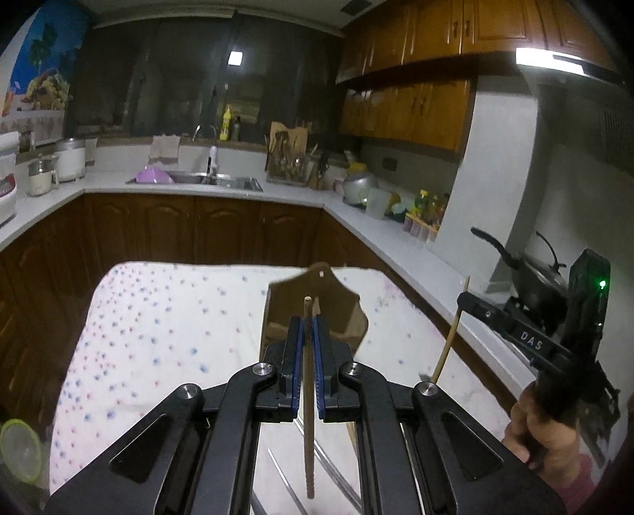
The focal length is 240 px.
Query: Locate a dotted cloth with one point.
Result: x=166, y=329
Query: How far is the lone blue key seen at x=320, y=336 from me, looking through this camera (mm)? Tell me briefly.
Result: I can't tell, because I don't see any lone blue key.
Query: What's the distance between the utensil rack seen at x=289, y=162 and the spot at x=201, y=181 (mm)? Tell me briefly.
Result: Going straight from the utensil rack seen at x=289, y=162 to the spot at x=201, y=181 covers 592 mm.
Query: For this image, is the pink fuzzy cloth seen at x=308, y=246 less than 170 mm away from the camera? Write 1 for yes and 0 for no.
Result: No pink fuzzy cloth in view, so I can't say.
